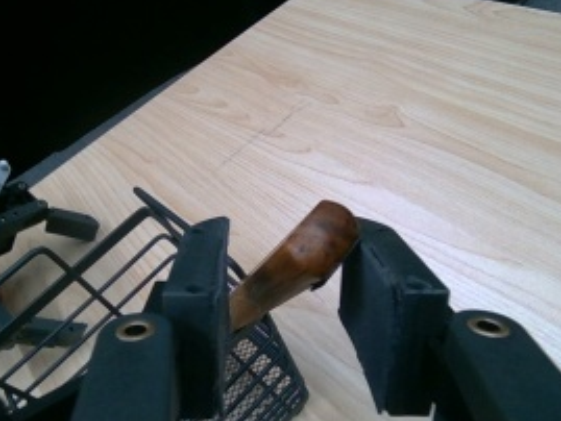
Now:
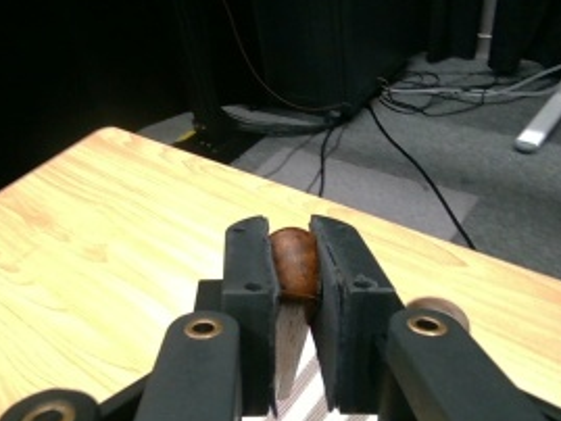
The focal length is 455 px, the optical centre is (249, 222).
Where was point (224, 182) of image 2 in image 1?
[542, 29]
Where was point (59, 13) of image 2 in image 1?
out of view
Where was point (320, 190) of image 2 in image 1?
hidden
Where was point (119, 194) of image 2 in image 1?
[387, 48]
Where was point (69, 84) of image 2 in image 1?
out of view
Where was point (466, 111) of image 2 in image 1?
out of view
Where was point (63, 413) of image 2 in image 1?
on the gripper
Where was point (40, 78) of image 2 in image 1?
out of view
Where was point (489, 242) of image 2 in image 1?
out of view
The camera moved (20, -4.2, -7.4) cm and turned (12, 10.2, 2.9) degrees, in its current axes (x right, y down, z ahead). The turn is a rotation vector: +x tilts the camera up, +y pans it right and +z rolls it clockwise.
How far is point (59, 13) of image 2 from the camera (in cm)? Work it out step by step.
Same point in image 1: out of view, so can't triangulate
Depth: about 142.3 cm
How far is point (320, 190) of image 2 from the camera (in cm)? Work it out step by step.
Same point in image 1: hidden, so can't triangulate
Depth: about 152.0 cm
